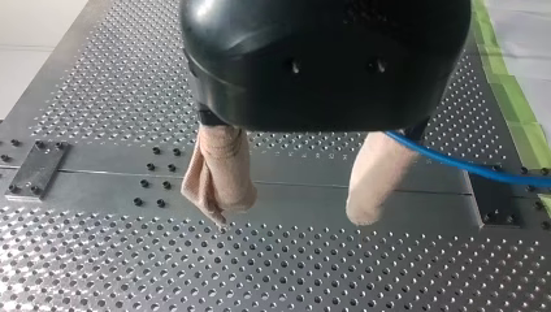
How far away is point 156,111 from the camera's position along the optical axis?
61.3 centimetres

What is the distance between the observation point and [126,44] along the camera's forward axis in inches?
28.68

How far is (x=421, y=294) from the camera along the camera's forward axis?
17.36 inches

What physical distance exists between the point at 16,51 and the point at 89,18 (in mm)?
147

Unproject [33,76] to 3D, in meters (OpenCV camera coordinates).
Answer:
(-0.434, -0.162, 0.697)

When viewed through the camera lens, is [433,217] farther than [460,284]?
Yes

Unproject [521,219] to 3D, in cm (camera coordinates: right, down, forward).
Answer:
(29.9, 6.3, 49.1)

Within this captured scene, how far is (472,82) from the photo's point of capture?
652 millimetres

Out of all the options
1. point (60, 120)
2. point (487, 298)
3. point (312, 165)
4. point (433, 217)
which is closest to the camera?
point (487, 298)

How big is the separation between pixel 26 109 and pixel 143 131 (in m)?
0.200

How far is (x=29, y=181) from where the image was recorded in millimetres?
536

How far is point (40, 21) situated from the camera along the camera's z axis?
0.810m

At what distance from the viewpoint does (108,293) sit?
0.446m

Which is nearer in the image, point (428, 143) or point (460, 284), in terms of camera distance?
point (460, 284)

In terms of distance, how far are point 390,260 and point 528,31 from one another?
0.596 metres

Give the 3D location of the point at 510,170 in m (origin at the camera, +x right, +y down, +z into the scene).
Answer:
(0.311, 0.004, 0.537)

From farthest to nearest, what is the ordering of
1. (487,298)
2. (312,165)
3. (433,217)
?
(312,165) → (433,217) → (487,298)

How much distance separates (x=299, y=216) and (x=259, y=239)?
58 mm

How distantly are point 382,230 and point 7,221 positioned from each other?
0.476 m

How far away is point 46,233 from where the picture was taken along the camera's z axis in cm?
49.5

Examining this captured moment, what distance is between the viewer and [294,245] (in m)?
0.470

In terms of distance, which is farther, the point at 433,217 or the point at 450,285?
the point at 433,217

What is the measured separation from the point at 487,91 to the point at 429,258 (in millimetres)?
330
